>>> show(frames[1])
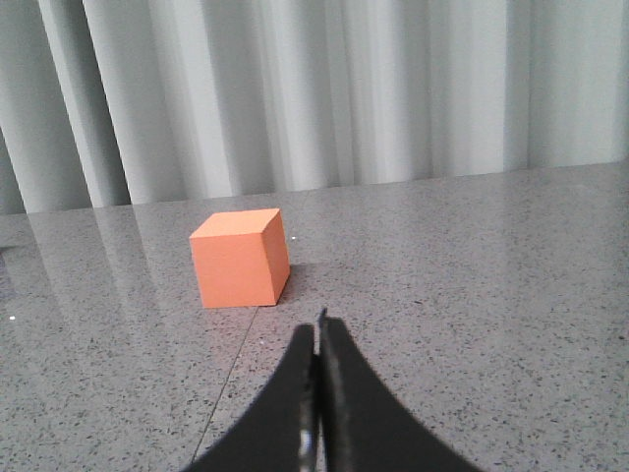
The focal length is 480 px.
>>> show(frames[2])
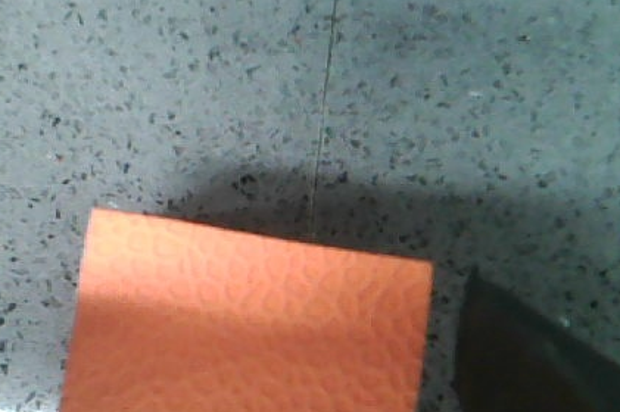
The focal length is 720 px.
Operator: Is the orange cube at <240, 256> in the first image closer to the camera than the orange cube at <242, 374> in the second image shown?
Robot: no
